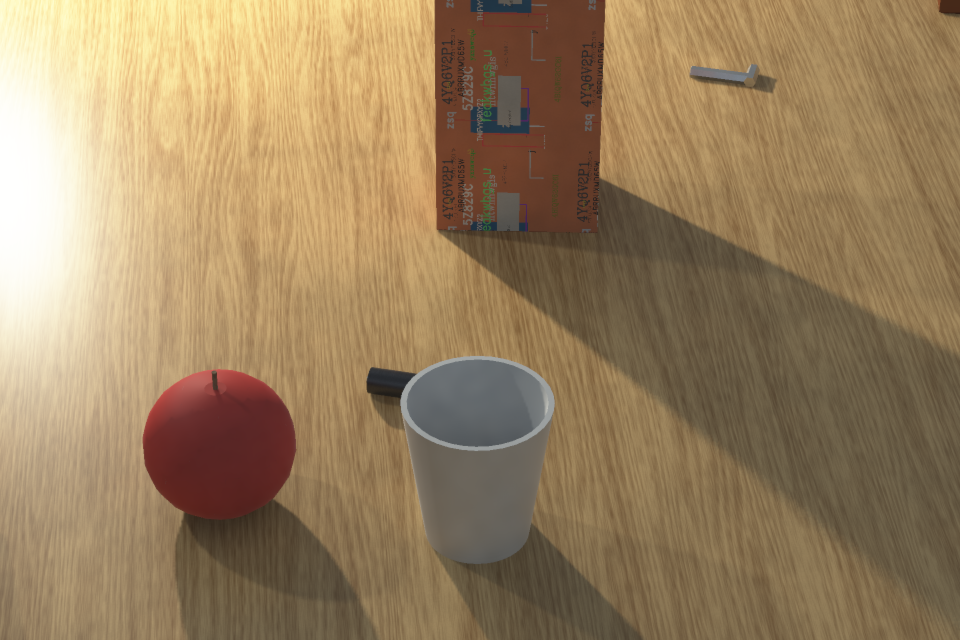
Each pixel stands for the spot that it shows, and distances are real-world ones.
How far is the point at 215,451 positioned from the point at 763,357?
32.6 centimetres

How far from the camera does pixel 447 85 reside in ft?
4.719

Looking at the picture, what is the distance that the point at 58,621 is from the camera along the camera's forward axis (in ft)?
4.023

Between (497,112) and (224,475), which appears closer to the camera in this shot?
(224,475)

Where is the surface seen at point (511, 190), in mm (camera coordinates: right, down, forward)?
(18, -75, 1478)

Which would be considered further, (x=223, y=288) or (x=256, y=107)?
(x=256, y=107)

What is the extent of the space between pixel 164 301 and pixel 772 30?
0.481 metres

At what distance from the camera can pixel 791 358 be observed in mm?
1397

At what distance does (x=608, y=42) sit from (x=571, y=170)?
0.750 feet

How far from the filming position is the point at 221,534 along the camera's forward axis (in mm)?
1278

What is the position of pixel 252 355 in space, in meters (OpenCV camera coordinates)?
(-0.124, 0.019, 1.398)

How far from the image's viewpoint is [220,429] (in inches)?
48.95

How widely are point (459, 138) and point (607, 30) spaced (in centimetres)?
26.3

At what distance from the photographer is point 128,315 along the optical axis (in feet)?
4.684

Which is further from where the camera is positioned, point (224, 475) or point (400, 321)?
point (400, 321)

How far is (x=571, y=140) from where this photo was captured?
1457 millimetres

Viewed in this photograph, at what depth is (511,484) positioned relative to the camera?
1.226 meters

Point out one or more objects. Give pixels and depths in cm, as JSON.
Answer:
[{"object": "cup", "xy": [477, 482], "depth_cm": 121.9}]
